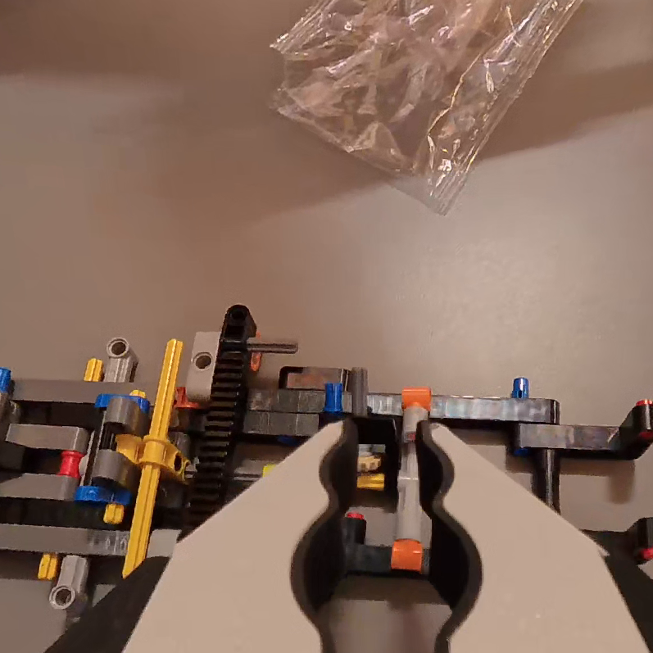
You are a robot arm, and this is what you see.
The camera's distance to the black gear rack at 220,420 comes out to 19.8 centimeters.
The camera's distance to the surface at 111,97 comes out to 28.6 centimeters.
The camera's distance to the long yellow axle at 143,520 comes out to 17.7 centimeters.
The camera's distance to the surface at 624,157 comes out to 24.2 centimeters.
The camera's distance to the partly built lego assembly at 46,471 comes out to 21.3 centimeters.
The camera's distance to the surface at 188,205 comes out to 25.8 centimeters.
From the viewpoint of this photo, the surface at 250,231 is 24.9 centimeters away.
Going straight from the black gear rack at 220,420 to the partly built lego assembly at 46,471 covers 6.2 centimeters.
